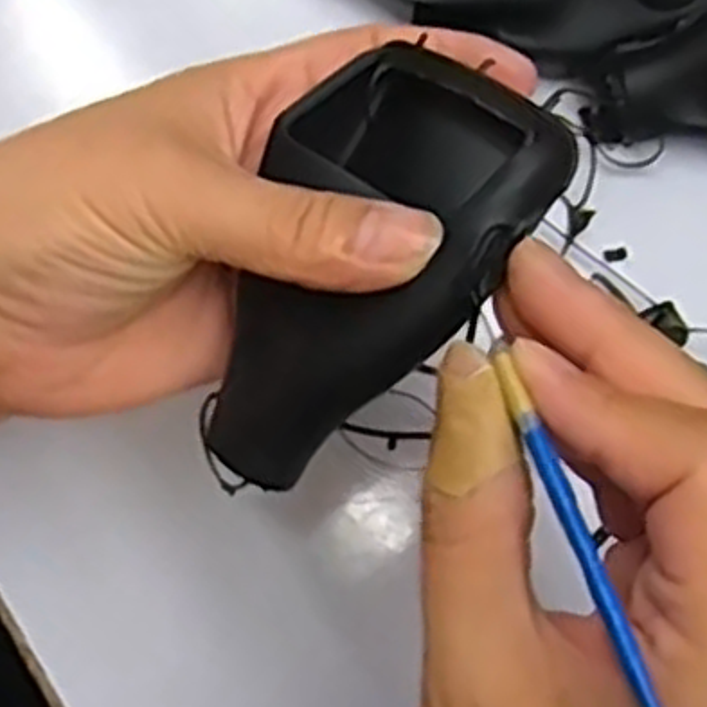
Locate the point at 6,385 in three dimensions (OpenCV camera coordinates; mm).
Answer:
(-79, 7, 266)

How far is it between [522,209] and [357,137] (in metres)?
0.061

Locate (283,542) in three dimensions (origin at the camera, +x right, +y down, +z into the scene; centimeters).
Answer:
(-2.0, 5.4, 34.5)

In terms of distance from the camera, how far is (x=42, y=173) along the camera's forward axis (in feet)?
0.817

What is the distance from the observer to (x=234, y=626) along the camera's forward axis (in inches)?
13.47

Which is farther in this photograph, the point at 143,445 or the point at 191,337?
the point at 143,445

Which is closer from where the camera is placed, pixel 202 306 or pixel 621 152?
pixel 202 306

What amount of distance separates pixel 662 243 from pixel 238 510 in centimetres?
15.3

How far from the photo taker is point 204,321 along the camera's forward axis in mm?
281

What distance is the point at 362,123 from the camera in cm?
28.1

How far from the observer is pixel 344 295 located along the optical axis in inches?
9.82

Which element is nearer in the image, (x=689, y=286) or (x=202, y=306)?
(x=202, y=306)

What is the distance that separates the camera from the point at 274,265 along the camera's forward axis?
0.247m

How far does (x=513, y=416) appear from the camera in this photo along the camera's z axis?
214 mm

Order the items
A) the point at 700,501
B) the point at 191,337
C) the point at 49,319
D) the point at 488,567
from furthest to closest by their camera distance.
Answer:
the point at 191,337 → the point at 49,319 → the point at 488,567 → the point at 700,501

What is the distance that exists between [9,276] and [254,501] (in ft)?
0.410

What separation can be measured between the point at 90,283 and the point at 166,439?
10.3 cm

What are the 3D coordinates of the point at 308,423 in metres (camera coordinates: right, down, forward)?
(-0.010, 0.015, 0.261)

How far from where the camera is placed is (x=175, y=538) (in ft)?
1.133

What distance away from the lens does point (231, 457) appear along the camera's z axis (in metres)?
0.271

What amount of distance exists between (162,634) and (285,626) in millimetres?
35

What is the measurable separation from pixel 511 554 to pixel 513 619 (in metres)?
0.011

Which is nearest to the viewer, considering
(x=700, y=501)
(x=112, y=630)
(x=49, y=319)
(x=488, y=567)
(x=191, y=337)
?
(x=700, y=501)
